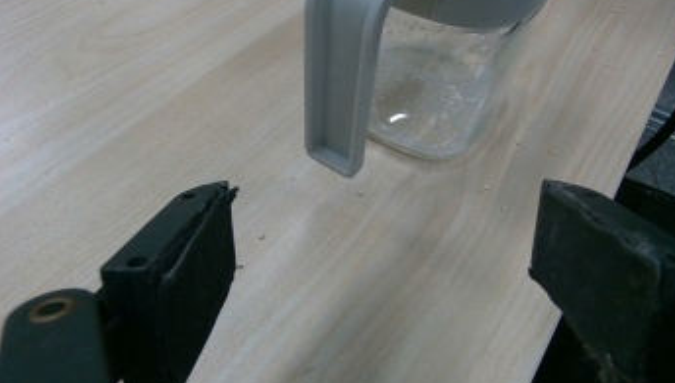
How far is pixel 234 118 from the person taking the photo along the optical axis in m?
0.201

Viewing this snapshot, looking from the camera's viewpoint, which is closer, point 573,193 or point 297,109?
point 573,193

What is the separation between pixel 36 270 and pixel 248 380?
89 mm

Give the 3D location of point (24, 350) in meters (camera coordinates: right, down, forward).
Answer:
(-0.041, 0.021, 0.058)

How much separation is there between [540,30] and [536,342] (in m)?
0.186

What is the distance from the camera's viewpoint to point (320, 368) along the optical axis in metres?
0.140

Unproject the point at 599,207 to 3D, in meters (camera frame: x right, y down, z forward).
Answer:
(0.050, 0.003, 0.080)

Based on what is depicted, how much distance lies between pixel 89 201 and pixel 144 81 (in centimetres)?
7.1

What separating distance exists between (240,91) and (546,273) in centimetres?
16.6

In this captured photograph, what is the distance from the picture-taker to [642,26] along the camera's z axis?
0.250 metres

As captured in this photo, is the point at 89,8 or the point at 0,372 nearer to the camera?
the point at 0,372

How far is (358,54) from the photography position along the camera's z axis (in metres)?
0.118

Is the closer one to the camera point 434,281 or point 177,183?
point 434,281

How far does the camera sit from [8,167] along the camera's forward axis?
0.183m

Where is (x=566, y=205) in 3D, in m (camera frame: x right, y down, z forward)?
(0.046, 0.003, 0.083)

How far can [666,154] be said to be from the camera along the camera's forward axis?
1.018m

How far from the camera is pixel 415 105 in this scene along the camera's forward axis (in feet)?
0.633

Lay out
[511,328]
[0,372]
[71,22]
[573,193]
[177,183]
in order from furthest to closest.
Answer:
1. [71,22]
2. [177,183]
3. [511,328]
4. [573,193]
5. [0,372]

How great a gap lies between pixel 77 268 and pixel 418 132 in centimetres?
14.4

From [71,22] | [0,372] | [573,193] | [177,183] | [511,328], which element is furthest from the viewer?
[71,22]

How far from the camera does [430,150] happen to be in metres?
0.184

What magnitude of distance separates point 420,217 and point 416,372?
0.059m

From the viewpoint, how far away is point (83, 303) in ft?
0.218
